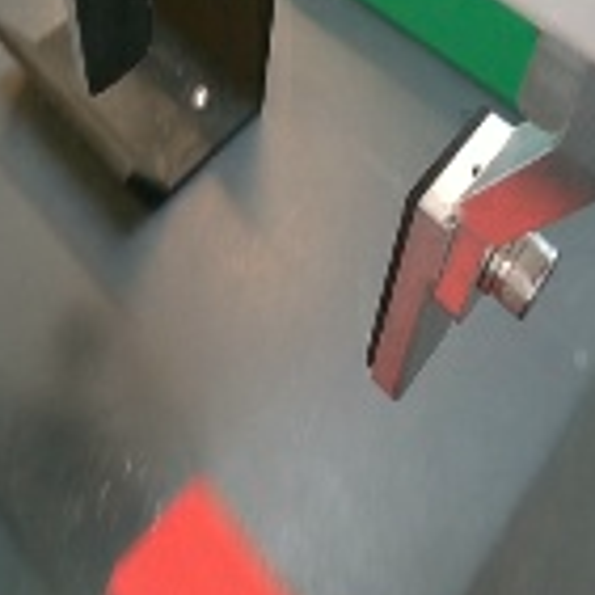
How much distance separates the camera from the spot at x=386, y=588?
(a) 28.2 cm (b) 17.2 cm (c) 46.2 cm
(a)
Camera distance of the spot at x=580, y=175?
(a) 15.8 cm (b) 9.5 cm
(b)
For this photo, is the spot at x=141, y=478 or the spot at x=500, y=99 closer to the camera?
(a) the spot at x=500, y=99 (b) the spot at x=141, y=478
(b)
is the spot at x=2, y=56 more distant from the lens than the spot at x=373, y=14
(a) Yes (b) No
(b)
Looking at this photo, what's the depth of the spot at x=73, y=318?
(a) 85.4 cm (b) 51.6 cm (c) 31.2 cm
(c)
